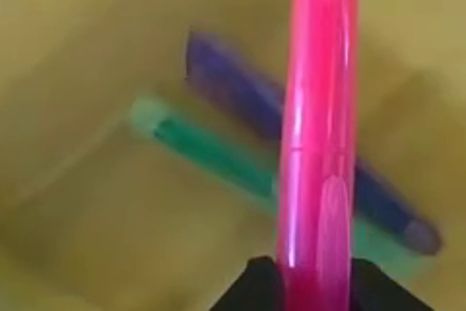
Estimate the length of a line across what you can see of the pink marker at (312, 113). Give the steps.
Actual span ≈ 1.1 cm
Edges: (285, 112), (353, 115)
Span in pixels = sqrt((353 - 285)^2 + (115 - 112)^2) = 68 px
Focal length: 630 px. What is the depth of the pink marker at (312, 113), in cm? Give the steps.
Distance from the camera = focal length * actual span / span in pixels = 630 * 1.1 / 68 = 10.2 cm
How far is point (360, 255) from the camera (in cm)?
18.0
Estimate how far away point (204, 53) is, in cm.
16.9
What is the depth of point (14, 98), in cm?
17.0
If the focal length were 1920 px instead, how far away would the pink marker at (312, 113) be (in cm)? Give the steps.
Distance from the camera = focal length * actual span / span in pixels = 1920 * 1.1 / 68 = 31.1 cm
